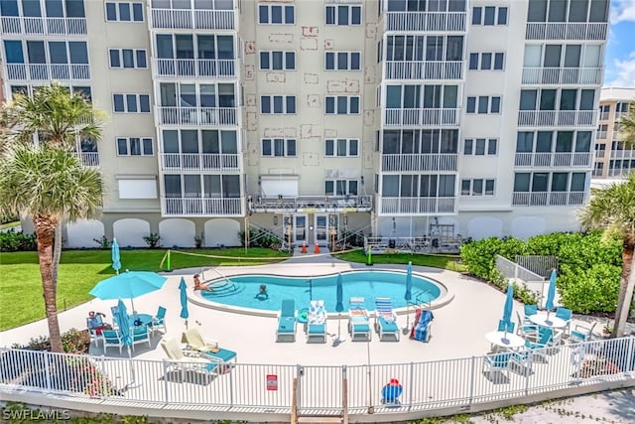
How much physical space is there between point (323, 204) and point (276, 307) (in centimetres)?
1160

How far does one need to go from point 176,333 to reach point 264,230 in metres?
14.6

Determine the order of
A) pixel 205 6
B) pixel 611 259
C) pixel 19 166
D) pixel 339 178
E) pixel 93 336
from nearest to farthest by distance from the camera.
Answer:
pixel 19 166 → pixel 93 336 → pixel 611 259 → pixel 205 6 → pixel 339 178

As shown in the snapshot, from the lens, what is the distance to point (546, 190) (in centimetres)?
2791

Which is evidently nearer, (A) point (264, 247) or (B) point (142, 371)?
(B) point (142, 371)

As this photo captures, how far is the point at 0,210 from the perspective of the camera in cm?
1039

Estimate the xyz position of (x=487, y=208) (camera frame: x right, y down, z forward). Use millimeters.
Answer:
(12128, -283, 28109)

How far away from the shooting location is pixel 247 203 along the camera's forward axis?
27.8m

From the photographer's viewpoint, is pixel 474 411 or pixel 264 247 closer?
pixel 474 411

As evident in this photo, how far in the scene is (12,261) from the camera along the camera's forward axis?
24281 millimetres

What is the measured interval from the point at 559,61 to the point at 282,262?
74.1ft

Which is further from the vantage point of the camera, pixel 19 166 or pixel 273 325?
pixel 273 325

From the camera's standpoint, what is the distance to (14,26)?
2483 centimetres

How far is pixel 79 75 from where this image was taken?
25984 mm

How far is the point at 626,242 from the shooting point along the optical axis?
1285 cm

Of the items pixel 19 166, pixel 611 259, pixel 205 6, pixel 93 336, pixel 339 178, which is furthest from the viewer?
pixel 339 178

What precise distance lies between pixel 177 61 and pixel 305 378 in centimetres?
2147

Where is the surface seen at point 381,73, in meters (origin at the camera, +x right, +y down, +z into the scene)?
(4.20, -9.04, 25.86)

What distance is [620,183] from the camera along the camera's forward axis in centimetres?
1310

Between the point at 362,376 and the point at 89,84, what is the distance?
25.9m

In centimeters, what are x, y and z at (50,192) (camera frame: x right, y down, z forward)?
(-708, -53, 1044)

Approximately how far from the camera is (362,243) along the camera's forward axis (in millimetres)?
29000

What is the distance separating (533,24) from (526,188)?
10.8 metres
